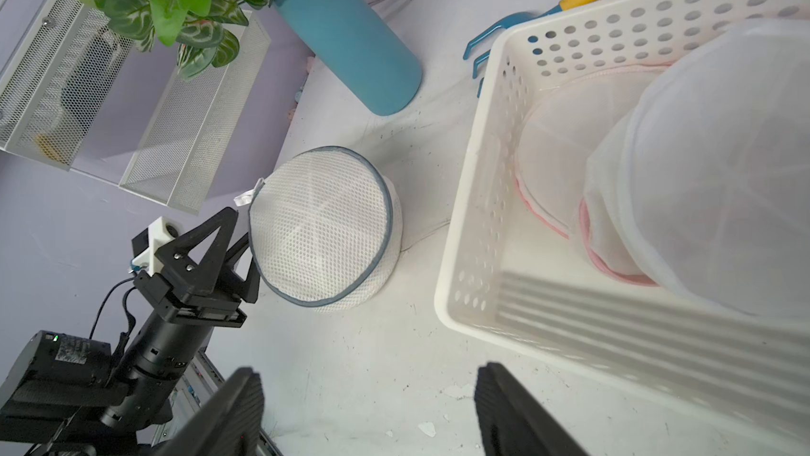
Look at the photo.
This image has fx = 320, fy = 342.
end effector approach offset of the basket at (734, 369) ... 7.3 centimetres.
